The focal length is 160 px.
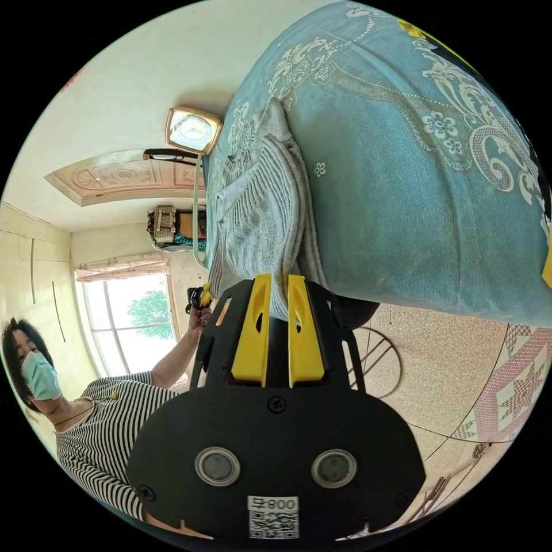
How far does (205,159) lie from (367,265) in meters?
1.177

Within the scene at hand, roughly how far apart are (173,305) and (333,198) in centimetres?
305.3

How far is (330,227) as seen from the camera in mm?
173

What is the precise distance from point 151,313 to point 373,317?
3274 mm

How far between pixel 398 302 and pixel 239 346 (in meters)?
0.154

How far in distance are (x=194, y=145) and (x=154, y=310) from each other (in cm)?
277.6

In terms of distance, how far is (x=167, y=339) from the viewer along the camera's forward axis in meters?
2.552

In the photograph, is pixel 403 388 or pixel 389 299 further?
pixel 403 388

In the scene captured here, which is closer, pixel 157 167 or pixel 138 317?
pixel 157 167

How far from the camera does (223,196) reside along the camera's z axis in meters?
0.509

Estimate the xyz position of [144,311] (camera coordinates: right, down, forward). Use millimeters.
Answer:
(-2447, 574, 2283)

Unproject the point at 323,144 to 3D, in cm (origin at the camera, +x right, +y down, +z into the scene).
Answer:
(5.9, -17.7, 16.2)

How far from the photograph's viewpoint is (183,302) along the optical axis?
2.558 meters

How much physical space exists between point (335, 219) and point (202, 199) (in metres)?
2.090

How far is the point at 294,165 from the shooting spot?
7.06 inches

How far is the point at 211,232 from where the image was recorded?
0.771 meters

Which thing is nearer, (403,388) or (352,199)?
(352,199)

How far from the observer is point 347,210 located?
15.1 cm

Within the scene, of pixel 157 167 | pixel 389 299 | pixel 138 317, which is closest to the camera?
pixel 389 299

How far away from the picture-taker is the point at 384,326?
0.555 meters

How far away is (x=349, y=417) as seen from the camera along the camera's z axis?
0.039m

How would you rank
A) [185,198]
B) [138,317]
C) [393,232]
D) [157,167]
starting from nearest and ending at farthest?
1. [393,232]
2. [157,167]
3. [185,198]
4. [138,317]

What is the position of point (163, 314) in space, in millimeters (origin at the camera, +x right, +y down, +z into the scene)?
(-2135, 647, 2479)
